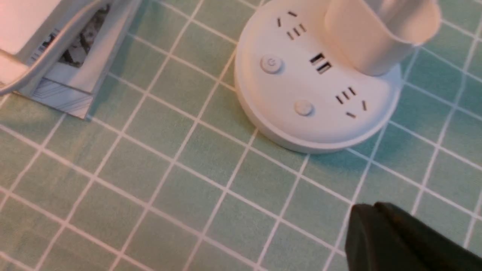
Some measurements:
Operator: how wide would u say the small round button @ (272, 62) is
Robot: 1.6 cm
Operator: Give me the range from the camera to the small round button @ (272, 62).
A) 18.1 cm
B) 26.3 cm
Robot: B) 26.3 cm
